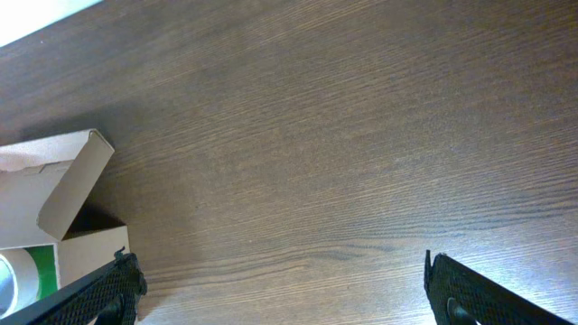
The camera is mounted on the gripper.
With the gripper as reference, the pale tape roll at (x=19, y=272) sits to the left.
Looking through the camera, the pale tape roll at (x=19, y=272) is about 346mm away.
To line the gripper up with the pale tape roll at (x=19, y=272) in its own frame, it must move 193mm down.
